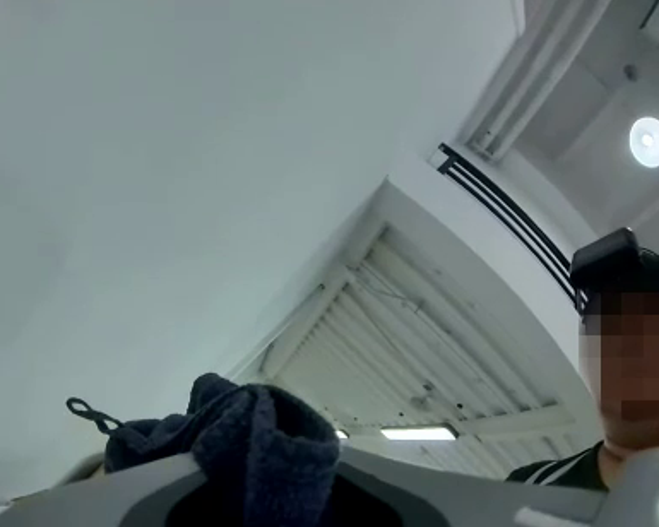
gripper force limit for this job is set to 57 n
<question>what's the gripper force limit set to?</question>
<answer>it's set to 57 n.</answer>
<question>Out of point [468, 444] and point [437, 329], which one is the farther away? Answer in a sentence.</question>
<answer>Point [468, 444] is further away.</answer>
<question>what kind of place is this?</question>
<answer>it's indoors, in a room with white walls and a white ribbed ceiling.</answer>
<question>What's the camera's distance to point [459, 264] in meters? Answer in a sentence.</question>
<answer>The camera is 1.31 metres from point [459, 264].</answer>
<question>Depth reading at the wall at [77, 141] in meters? Tell me briefly.</question>
<answer>About 0.17 metres.</answer>
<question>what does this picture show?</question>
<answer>it's an upward view of a white indoor space with a dark navy cloth hanging over a grey edge and a person with a pixelated face off to the right.</answer>
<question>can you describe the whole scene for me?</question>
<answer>the camera is looking up at a white wall and ceiling, with a dark navy cloth draped over a grey edge at the bottom. on the right there's a person with a blurred-out face and a black device on their head, under a curved black railing. a round light and a long bright light are on up above.</answer>
